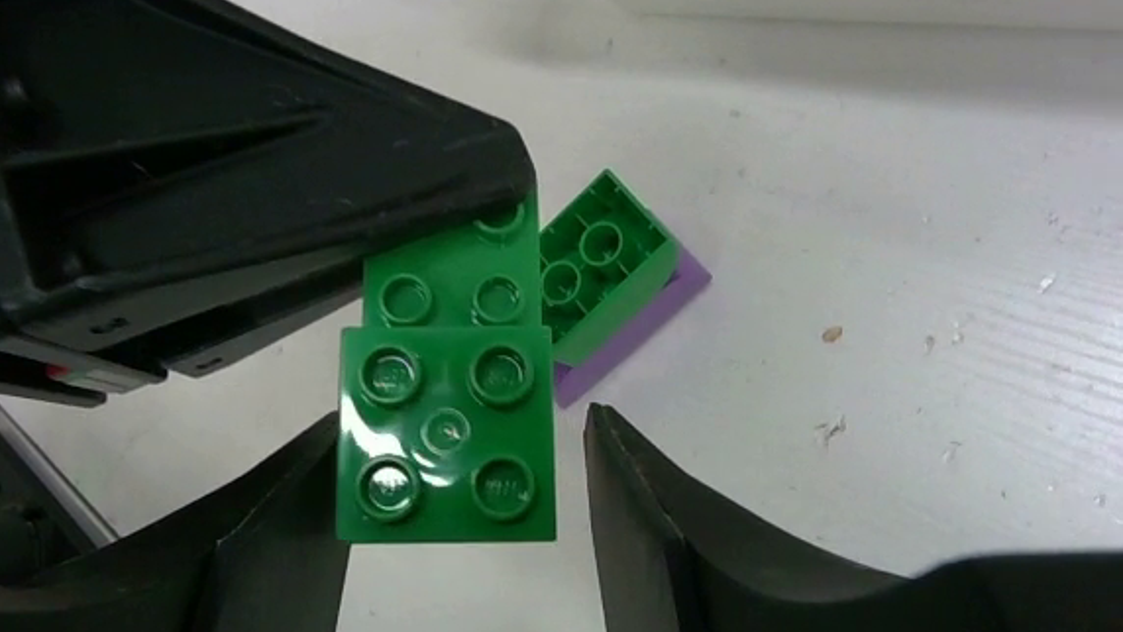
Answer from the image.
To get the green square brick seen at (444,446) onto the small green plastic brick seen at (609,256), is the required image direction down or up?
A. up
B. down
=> A
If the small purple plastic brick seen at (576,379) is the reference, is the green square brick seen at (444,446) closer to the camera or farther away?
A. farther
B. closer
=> B
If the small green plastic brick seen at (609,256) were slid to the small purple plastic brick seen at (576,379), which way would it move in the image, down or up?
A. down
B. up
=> A
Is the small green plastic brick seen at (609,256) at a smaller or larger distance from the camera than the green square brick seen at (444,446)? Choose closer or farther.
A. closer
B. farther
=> B
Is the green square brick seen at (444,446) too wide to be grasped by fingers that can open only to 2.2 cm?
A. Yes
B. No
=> A
